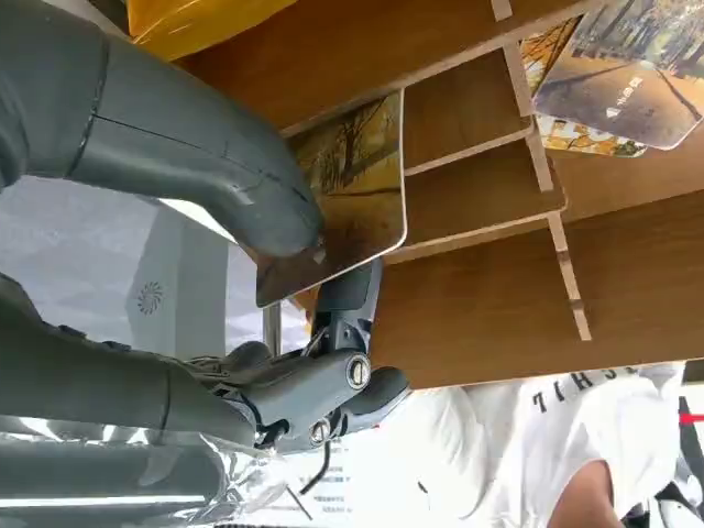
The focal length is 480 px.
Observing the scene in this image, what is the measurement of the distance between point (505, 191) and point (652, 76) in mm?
62

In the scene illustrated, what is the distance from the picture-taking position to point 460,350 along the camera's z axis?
0.212m

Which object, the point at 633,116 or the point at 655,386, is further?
the point at 655,386

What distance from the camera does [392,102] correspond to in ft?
0.390

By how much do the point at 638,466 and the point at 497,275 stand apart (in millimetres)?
767

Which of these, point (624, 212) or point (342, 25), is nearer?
point (342, 25)

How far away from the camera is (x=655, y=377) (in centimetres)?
84.4

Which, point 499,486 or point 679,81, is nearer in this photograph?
point 679,81

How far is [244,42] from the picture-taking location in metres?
0.149

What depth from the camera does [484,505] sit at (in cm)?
70.9

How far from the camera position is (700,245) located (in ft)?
0.611

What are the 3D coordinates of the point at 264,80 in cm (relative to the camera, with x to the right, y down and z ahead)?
(-2.6, -5.5, 14.0)

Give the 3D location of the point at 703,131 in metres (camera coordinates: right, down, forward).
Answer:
(0.120, -0.045, 0.173)

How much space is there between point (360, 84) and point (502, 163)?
53mm

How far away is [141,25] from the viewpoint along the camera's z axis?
0.415 ft

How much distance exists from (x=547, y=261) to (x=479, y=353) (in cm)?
4.8

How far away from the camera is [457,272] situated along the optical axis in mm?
223
